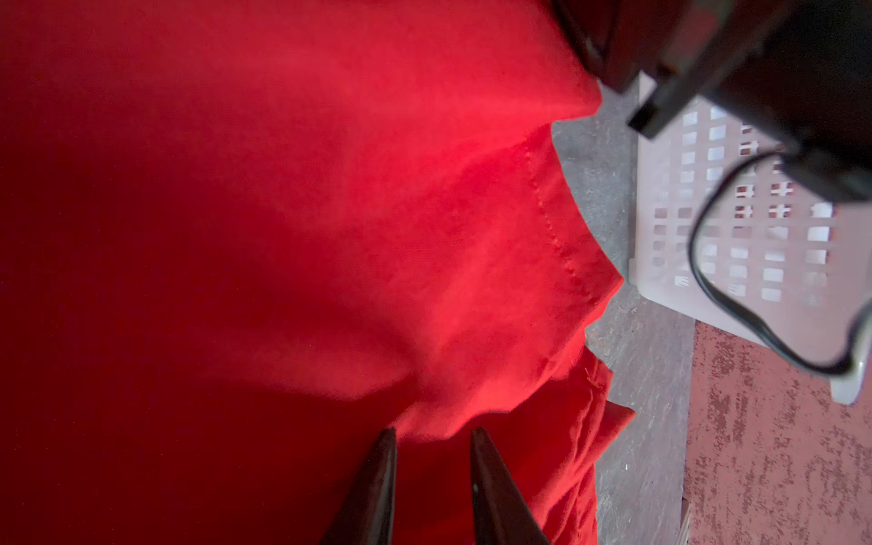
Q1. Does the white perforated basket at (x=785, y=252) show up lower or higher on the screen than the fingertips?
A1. Higher

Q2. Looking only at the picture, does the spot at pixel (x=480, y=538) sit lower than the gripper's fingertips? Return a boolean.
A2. True

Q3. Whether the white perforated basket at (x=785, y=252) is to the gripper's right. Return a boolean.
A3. True

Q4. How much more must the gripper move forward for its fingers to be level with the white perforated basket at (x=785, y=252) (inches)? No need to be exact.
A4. 4

